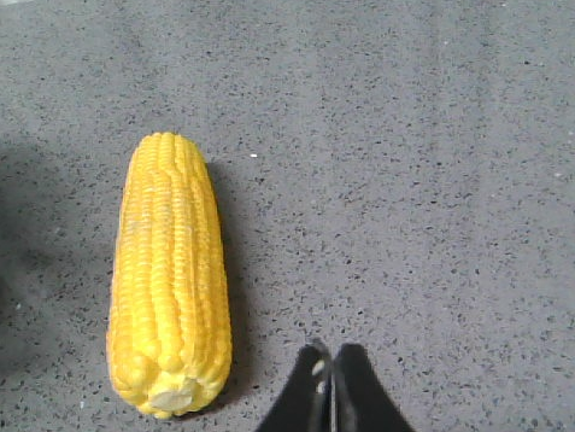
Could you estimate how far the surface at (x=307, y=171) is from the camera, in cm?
35.3
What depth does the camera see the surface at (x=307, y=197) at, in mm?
339
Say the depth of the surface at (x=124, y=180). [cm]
37.3
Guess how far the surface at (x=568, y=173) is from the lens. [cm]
32.0
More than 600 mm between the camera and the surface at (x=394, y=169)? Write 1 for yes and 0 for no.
0
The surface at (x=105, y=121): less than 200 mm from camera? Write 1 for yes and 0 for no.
0
